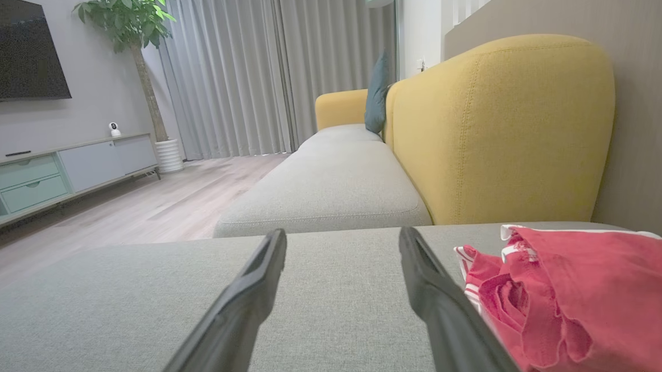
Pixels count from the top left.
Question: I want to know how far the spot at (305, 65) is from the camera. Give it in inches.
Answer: The spot at (305, 65) sits about 145.9 inches away.

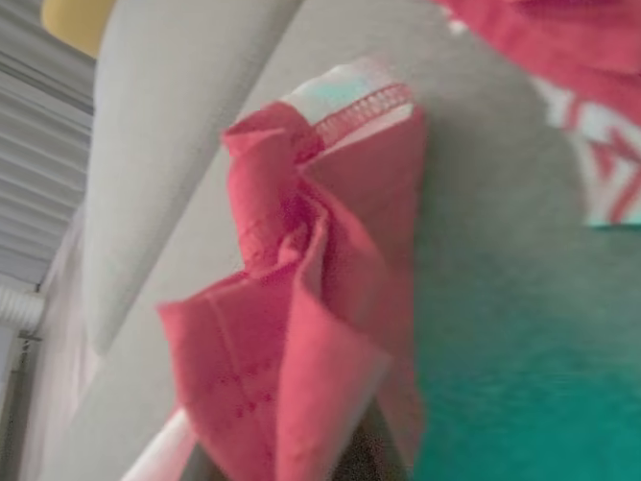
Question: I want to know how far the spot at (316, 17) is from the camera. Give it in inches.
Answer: The spot at (316, 17) sits about 10.5 inches away.

